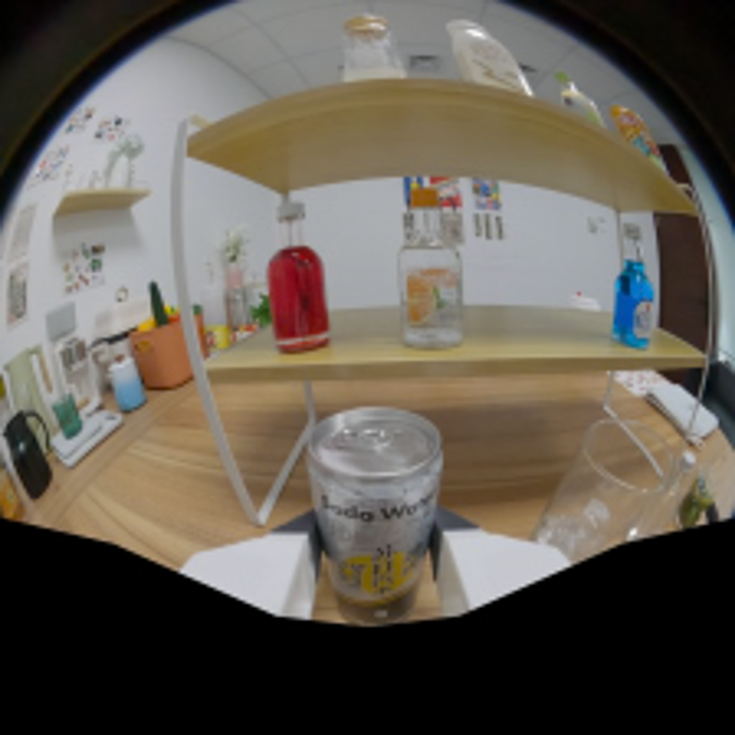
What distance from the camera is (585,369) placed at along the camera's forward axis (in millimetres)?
139

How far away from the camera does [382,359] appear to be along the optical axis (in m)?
0.16

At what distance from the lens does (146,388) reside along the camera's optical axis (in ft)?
1.90

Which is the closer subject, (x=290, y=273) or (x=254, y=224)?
(x=290, y=273)

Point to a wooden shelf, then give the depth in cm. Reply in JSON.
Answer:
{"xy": [461, 352], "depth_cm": 15.8}

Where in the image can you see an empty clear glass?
(605,490)

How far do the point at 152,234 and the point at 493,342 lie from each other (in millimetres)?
1191

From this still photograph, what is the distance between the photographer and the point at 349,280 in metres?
1.93

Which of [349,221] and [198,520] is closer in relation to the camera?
[198,520]

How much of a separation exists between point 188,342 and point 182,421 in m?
0.35

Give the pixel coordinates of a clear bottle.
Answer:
[431,287]

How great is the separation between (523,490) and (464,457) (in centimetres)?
8.3

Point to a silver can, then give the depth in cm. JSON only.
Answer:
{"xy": [375, 513], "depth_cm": 8.9}

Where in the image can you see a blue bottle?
(634, 303)

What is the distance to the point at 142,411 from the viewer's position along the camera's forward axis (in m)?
0.46

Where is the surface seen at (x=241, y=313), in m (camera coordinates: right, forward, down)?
(-0.289, 0.602, -0.128)

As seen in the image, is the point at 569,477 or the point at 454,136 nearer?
the point at 569,477

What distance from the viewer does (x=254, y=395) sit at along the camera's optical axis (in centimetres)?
51.0

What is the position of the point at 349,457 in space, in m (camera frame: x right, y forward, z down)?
(-0.006, 0.095, 0.030)

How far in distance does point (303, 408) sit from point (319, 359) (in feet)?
1.00

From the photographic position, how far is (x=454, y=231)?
1.72 m

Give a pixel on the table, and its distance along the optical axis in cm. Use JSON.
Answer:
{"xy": [165, 493], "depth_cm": 25.4}

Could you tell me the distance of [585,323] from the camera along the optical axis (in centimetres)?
22.4
